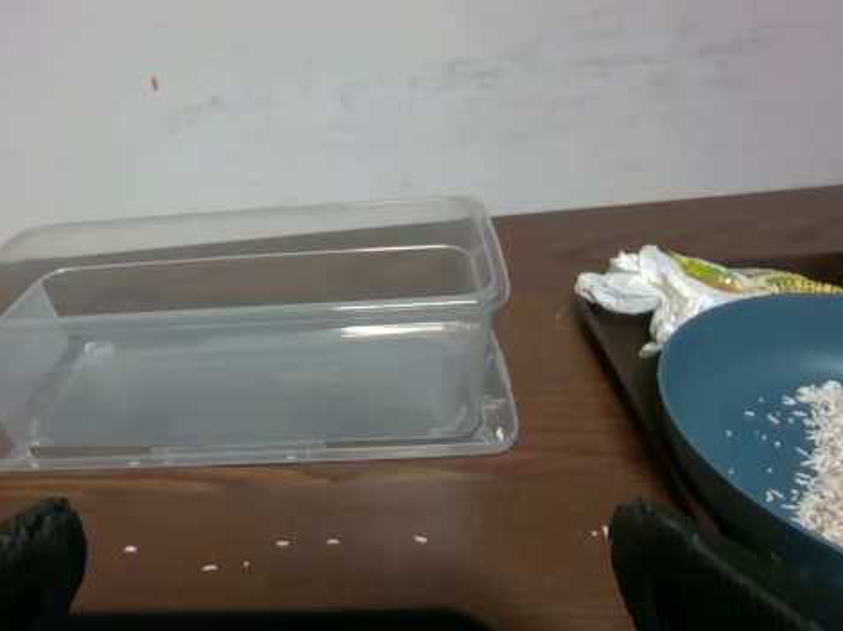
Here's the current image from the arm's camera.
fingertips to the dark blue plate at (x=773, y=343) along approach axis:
226 millimeters.
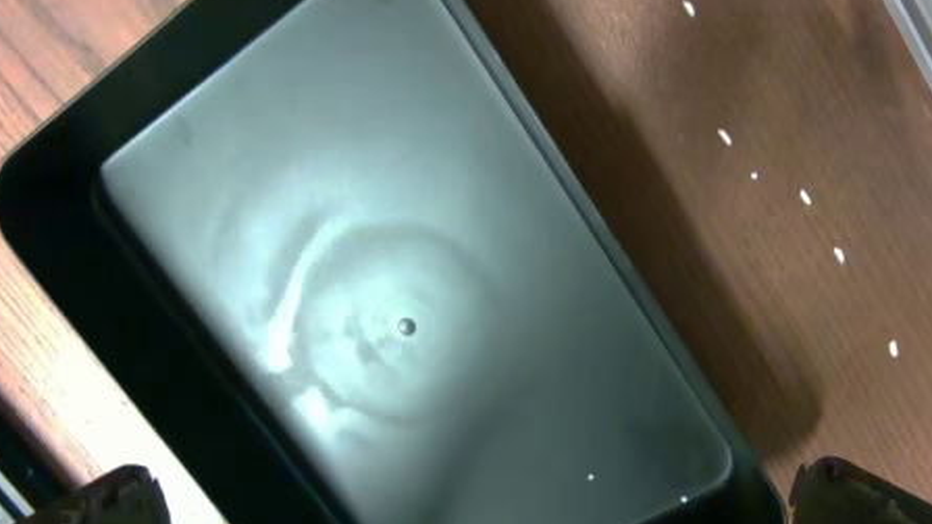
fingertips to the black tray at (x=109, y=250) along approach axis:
181 millimeters.
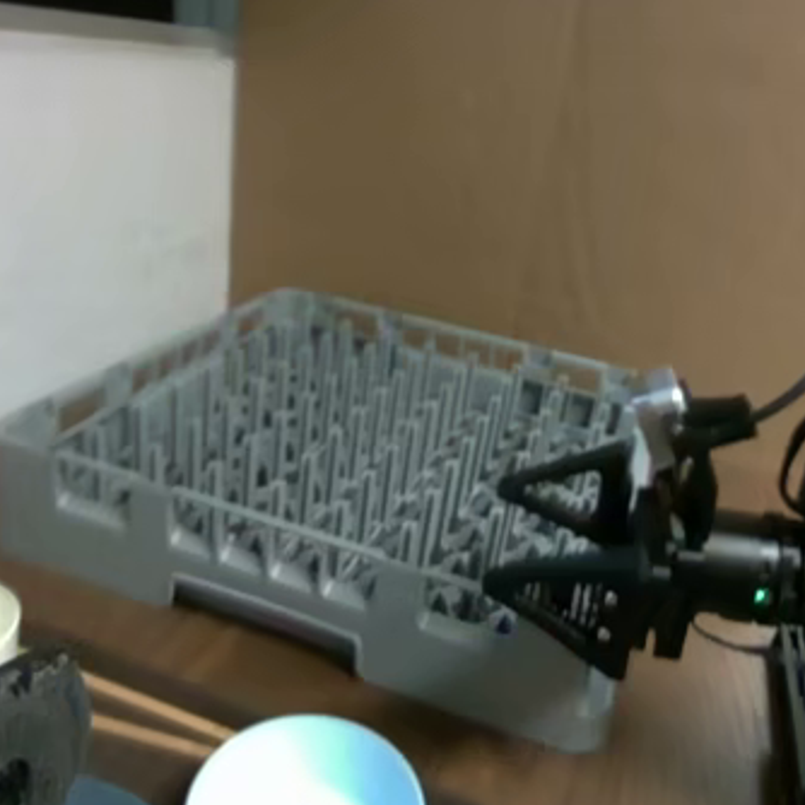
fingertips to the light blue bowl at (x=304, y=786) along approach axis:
240 millimeters.
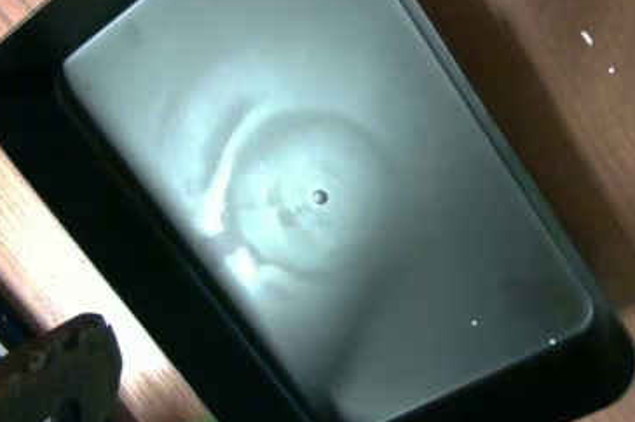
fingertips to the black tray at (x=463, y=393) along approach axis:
132 millimeters.
